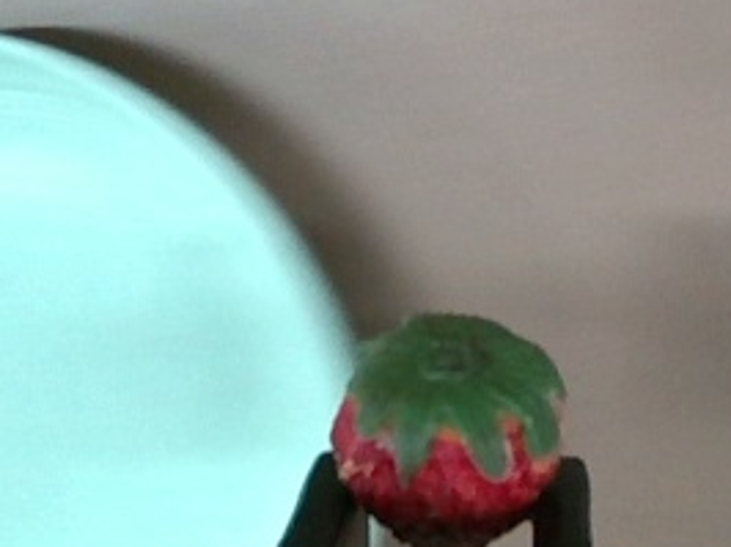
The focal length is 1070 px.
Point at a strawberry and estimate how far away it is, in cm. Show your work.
Location: (446, 424)
Edges: (411, 545), (488, 321)
Span in the image = √((488 − 411)² + (545 − 321)²) = 237 px
Real span ≈ 3.2 cm
Distance from the camera = focal length × real span ÷ span in the image = 1070 × 3.2 ÷ 237 = 14.4 cm
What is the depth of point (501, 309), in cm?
25.0
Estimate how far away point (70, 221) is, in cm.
25.6
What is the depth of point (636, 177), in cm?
24.0
